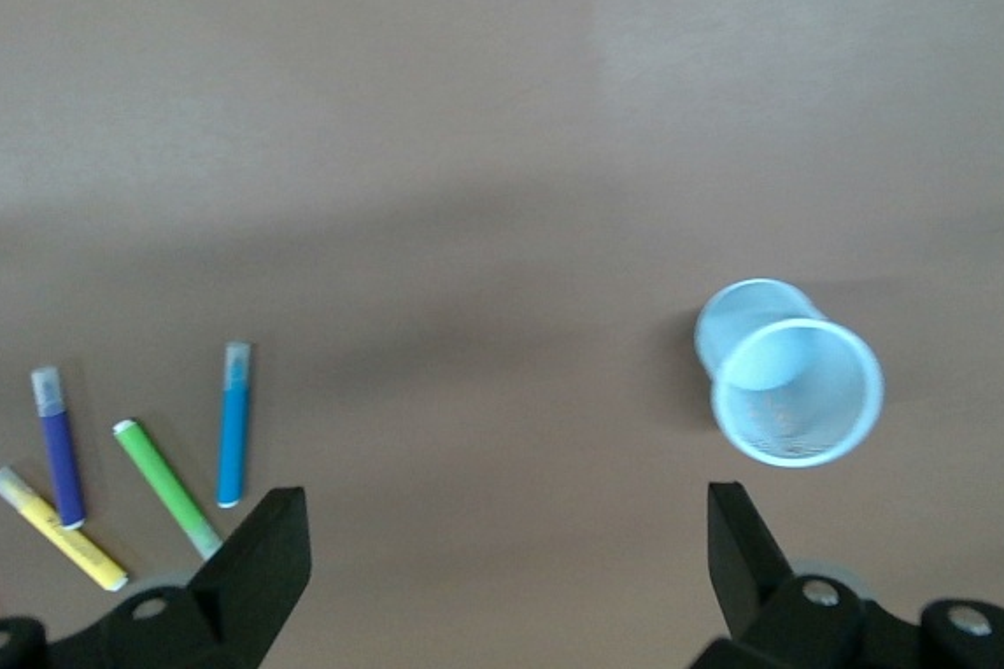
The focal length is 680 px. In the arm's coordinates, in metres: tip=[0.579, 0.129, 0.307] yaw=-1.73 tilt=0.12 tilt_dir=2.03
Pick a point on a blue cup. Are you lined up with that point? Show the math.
Blue cup: at (798, 393)
Spot straight below the gripper: (576, 255)
Offset right in the image ≈ 0.148 m
Offset up in the image ≈ -0.090 m
Image right, in the arm's axes = (cos(yaw), sin(yaw)) = (cos(-1.73), sin(-1.73)) = (-0.159, -0.987)
Image up, in the arm's axes = (-sin(yaw), cos(yaw)) = (0.987, -0.159)
Move = offset right × image right + offset up × image up = 0.148 × (-0.159, -0.987) + (-0.090) × (0.987, -0.159) = (-0.112, -0.132) m
Goal = tip + move = (0.579, 0.129) + (-0.112, -0.132) = (0.467, -0.003) m
Distance to move = √((-0.112)² + (-0.132)²) = 0.173 m
Lined up (within 0.02 m)? 0.173 ≥ 0.02, so no
